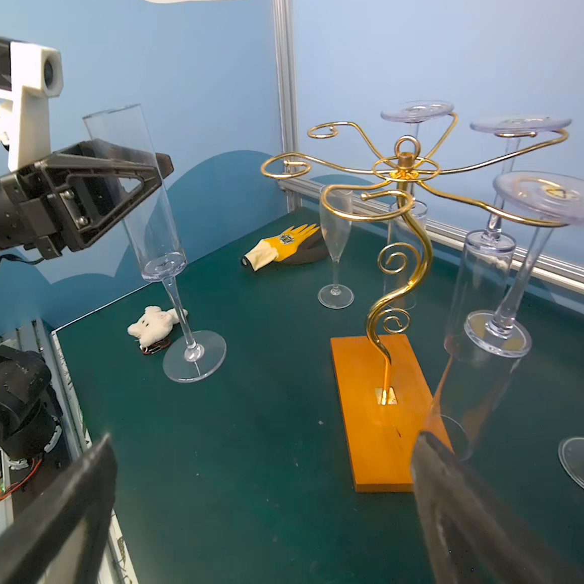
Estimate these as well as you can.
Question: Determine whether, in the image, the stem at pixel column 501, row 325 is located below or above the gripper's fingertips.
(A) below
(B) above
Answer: (B) above

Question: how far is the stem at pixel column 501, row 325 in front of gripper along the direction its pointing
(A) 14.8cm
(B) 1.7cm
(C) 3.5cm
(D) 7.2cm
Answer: (A) 14.8cm

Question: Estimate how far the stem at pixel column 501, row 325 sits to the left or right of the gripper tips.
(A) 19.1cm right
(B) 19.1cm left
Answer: (A) 19.1cm right

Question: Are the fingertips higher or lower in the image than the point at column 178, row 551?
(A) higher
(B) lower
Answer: (A) higher

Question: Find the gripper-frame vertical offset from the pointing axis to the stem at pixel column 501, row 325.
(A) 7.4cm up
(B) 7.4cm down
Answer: (B) 7.4cm down

